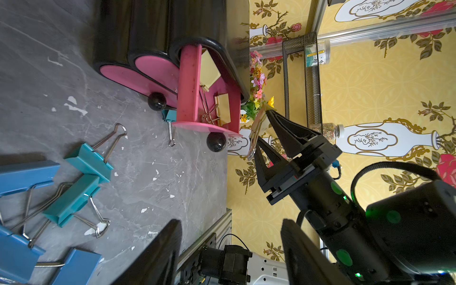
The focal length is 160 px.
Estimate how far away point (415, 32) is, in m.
0.638
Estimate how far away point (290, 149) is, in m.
0.194
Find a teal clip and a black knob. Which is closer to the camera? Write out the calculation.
Teal clip: pixel (91, 163), depth: about 19.3 cm
Black knob: pixel (157, 99), depth: about 26.8 cm
Depths: 19.3 < 26.8
Closer to the camera: teal clip
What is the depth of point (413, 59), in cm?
63.4
